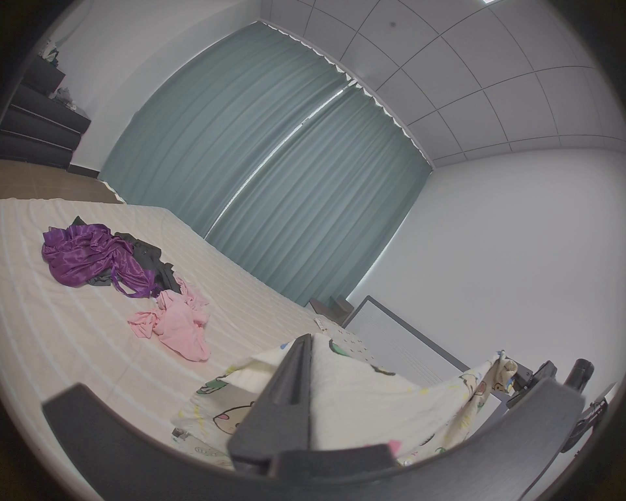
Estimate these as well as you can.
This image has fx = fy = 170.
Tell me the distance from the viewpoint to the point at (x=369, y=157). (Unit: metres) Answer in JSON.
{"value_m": 1.731}
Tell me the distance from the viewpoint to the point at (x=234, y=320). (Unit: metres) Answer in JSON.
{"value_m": 0.649}
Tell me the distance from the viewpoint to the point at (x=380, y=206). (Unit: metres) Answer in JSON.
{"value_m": 1.862}
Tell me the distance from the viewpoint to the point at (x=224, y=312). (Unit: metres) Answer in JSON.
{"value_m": 0.648}
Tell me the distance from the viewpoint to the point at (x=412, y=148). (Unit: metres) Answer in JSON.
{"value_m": 1.867}
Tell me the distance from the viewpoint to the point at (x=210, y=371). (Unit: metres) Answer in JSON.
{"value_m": 0.345}
